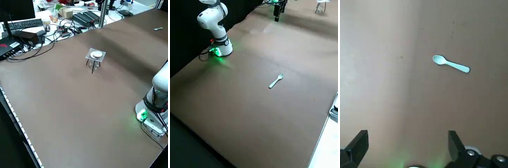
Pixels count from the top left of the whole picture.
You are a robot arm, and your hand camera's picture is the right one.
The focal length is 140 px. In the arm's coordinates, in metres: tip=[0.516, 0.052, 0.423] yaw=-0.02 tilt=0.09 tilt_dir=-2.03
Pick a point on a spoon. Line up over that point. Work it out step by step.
Spoon: pixel (451, 64)
Where the gripper would land: (419, 77)
Gap right in the picture ≈ 0.131 m
Gap up in the picture ≈ 0.053 m
Picture right, in the arm's axes = (cos(yaw), sin(yaw)) = (cos(-0.02), sin(-0.02)) = (1.000, -0.020)
Picture up, in the arm's axes = (-sin(yaw), cos(yaw)) = (0.020, 1.000)
Move = gap right * picture right + gap up * picture up = 0.131 * (1.000, -0.020) + 0.053 * (0.020, 1.000) = (0.132, 0.050) m
New position = tip + move = (0.516, 0.052) + (0.132, 0.050) = (0.648, 0.102) m
Length of the move = sqrt(0.132^2 + 0.050^2) = 0.141 m
Lined up before moving (within 0.02 m)? 0.141 >= 0.02, so no
